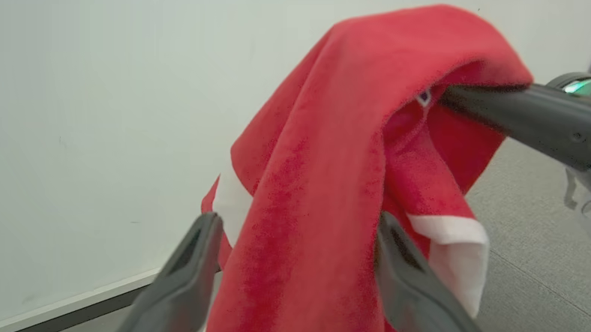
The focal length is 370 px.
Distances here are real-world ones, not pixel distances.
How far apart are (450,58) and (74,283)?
2.491 feet

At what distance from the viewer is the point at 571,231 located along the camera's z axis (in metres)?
0.470

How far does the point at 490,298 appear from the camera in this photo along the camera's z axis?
1.492 ft

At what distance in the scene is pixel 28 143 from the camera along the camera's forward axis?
1.745ft

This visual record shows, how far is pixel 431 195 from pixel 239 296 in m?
0.070

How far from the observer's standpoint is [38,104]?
52.0cm

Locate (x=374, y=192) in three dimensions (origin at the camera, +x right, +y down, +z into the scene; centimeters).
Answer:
(2.2, 0.8, 10.4)

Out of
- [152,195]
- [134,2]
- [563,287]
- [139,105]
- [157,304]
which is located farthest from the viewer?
[152,195]

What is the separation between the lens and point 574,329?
393 mm

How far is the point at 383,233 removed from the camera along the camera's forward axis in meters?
0.098

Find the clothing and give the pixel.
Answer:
[330,154]

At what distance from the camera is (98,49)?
1.763 ft

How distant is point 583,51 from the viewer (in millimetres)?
1374

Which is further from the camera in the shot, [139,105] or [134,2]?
[139,105]

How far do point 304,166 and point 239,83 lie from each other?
0.596m

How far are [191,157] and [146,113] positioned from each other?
11.8cm

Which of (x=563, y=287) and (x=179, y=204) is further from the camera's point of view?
(x=179, y=204)

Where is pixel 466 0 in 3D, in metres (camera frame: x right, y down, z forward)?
(0.409, -0.397, 0.909)
